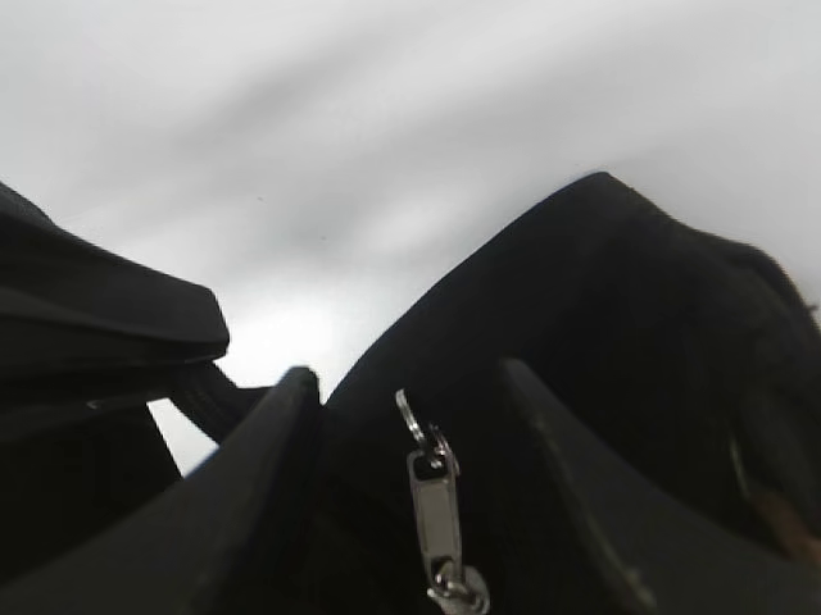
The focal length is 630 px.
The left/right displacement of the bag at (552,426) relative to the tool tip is 21 millimeters to the right.
